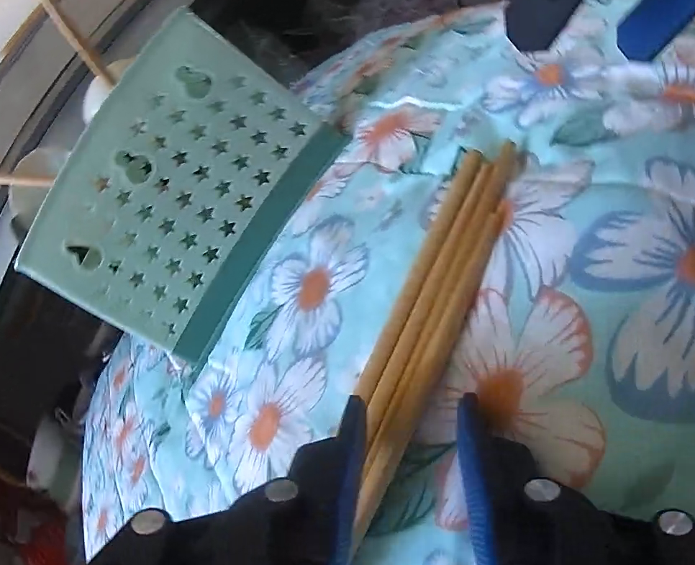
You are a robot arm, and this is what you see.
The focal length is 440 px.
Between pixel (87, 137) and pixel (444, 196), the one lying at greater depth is pixel (87, 137).
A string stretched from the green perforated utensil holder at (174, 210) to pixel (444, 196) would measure 16.4 centimetres.
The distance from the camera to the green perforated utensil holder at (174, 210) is 25.2 centimetres.
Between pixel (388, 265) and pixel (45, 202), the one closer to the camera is pixel (388, 265).
